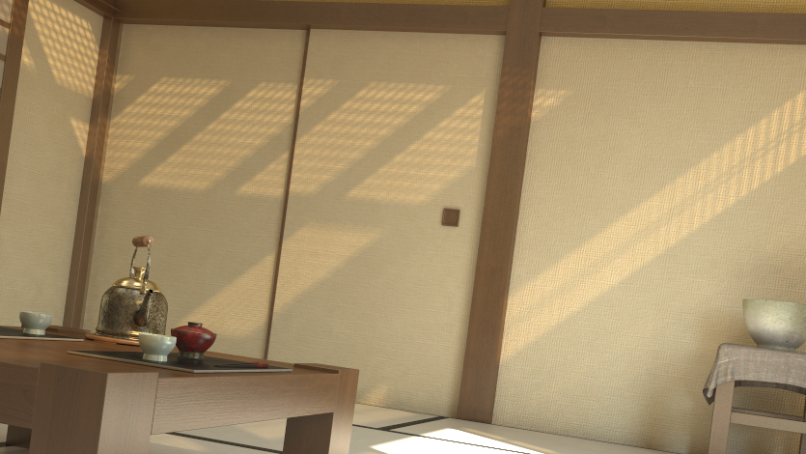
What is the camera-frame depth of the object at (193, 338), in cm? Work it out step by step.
Opposite edges: (171, 335), (217, 335)
Actual size across the line of sight ≈ 10.4 cm
Size in the image = 217 - 171 = 46 px
Focal length ≈ 860 px
Distance from the camera = focal length × actual size / size in the image = 860 × 10.4 / 46 = 194.4 cm
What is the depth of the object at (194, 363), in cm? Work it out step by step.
Opposite edges: (69, 351), (291, 370)
Actual size across the line of sight ≈ 49.3 cm
Size in the image = √((291 - 69)² + (370 - 351)²) = 223 px
Distance from the camera = focal length × actual size / size in the image = 860 × 49.3 / 223 = 190.1 cm
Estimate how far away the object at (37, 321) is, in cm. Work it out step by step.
Opposite edges: (19, 318), (52, 318)
Actual size across the line of sight ≈ 8.1 cm
Size in the image = 52 - 19 = 33 px
Distance from the camera = focal length × actual size / size in the image = 860 × 8.1 / 33 = 211.1 cm
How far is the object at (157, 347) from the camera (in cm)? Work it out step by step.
Opposite edges: (138, 342), (176, 342)
Actual size across the line of sight ≈ 7.7 cm
Size in the image = 176 - 138 = 38 px
Distance from the camera = focal length × actual size / size in the image = 860 × 7.7 / 38 = 174.3 cm
